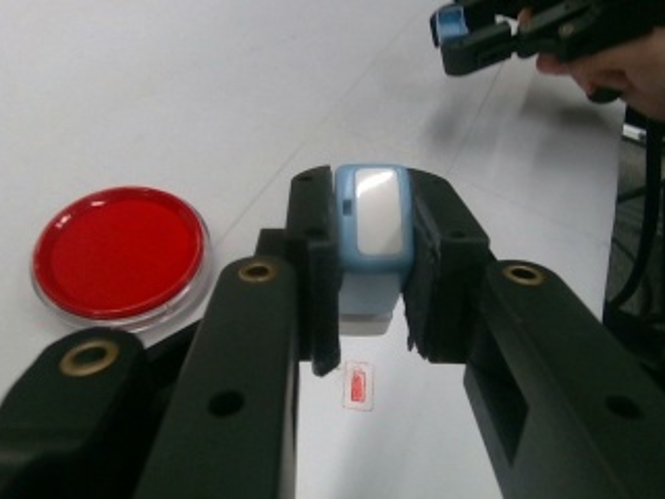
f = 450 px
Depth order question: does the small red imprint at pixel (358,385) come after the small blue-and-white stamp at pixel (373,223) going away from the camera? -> yes
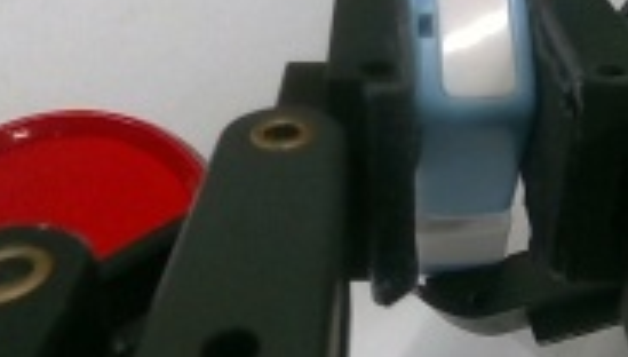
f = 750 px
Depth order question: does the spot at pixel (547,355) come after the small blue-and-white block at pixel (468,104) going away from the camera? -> yes
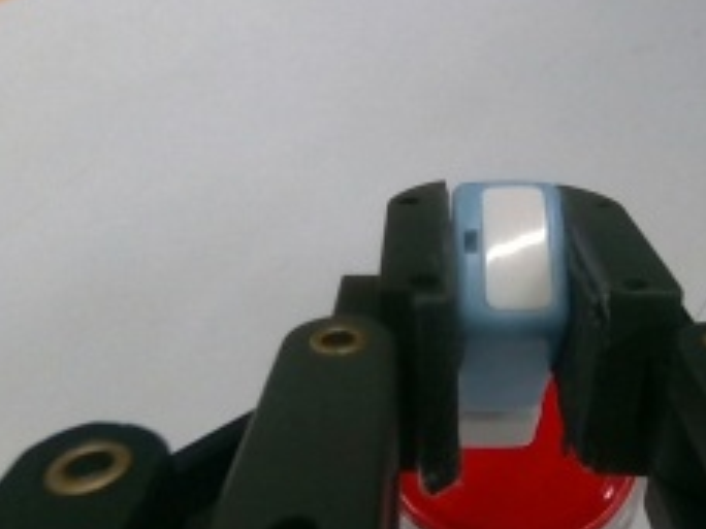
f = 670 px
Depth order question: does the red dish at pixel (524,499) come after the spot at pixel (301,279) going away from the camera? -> no
